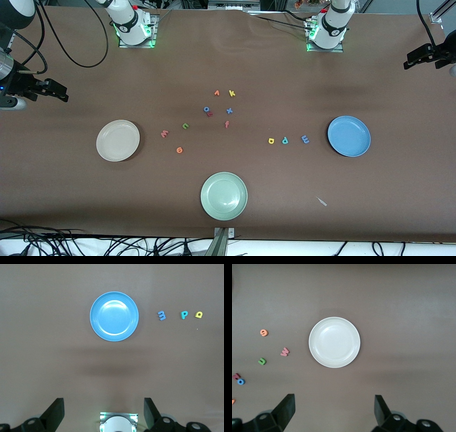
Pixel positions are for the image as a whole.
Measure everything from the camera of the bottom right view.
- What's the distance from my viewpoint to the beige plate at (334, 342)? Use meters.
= 0.543
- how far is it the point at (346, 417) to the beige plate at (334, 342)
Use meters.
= 0.338
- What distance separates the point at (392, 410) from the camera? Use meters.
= 0.591
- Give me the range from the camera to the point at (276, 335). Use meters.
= 0.540
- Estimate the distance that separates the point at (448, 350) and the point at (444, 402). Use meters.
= 0.229
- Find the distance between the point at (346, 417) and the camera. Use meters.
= 0.596
